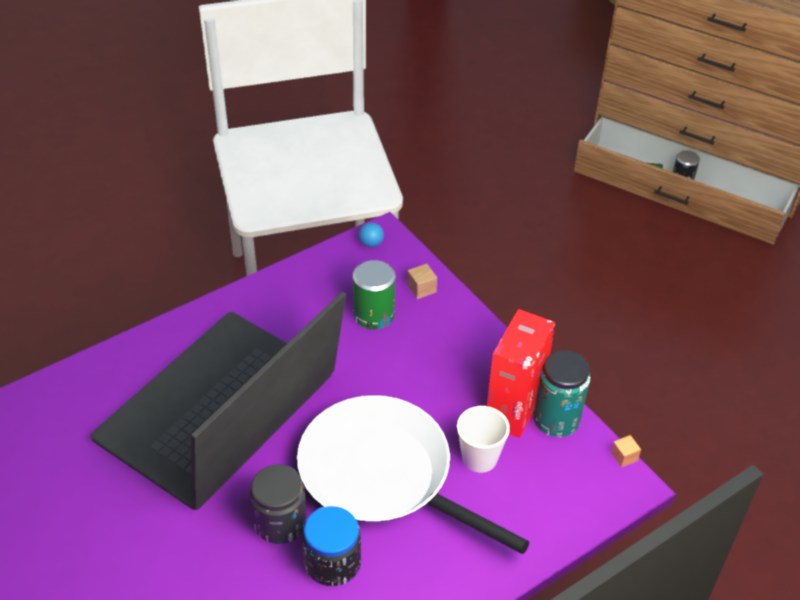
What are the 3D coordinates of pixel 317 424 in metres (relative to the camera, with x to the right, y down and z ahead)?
(-0.134, 0.202, 1.831)

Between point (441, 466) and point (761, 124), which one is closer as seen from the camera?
point (441, 466)

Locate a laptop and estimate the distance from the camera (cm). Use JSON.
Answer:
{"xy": [204, 387], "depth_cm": 191.3}

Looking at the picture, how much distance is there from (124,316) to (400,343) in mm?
1456

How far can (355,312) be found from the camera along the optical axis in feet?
6.62

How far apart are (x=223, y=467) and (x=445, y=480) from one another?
0.35m

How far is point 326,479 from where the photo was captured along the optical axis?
179.9 centimetres

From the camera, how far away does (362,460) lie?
1.82 metres

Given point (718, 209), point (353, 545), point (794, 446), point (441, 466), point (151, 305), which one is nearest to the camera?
point (353, 545)

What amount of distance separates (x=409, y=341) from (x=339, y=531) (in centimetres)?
47.3

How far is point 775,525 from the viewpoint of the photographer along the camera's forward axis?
9.142ft

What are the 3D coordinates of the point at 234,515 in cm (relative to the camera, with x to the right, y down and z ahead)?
(-25.7, 33.5, 175.5)

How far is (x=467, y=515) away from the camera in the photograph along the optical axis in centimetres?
169.7

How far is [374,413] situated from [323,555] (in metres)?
0.32

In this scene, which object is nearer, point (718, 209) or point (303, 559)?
point (303, 559)

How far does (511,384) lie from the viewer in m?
1.78

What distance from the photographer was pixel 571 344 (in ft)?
10.45

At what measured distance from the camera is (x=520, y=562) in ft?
5.60

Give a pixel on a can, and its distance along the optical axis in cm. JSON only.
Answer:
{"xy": [374, 294], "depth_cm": 195.4}
